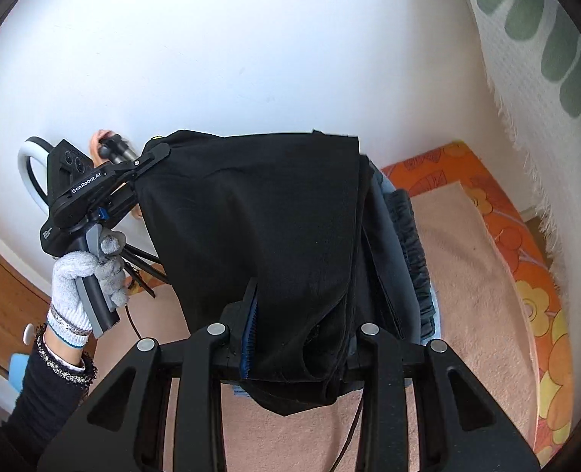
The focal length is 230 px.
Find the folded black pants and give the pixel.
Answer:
(258, 213)

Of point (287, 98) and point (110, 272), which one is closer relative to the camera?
point (110, 272)

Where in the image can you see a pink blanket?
[469, 289]

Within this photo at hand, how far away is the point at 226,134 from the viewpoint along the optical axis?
305 millimetres

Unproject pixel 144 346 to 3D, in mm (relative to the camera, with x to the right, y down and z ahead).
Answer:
(-49, 38, 62)

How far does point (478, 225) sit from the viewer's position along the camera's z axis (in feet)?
0.673

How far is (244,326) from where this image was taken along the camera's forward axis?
8.0 centimetres

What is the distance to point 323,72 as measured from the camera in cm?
23.8

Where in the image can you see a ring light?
(25, 156)

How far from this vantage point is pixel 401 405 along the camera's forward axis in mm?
42

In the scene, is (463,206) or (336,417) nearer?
(336,417)

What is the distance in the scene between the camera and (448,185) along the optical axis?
0.852 feet

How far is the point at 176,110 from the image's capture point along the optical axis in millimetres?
271

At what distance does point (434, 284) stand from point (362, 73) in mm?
265

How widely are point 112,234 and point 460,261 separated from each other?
0.359 meters

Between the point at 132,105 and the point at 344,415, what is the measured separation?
1.589 ft

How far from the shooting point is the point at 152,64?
21.8cm

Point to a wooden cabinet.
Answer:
[6, 289]

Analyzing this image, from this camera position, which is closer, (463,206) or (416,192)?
(463,206)

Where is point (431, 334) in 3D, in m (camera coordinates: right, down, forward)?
(0.115, 0.081, 0.155)

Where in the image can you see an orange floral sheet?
[516,244]

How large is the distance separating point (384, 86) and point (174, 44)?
0.289 meters
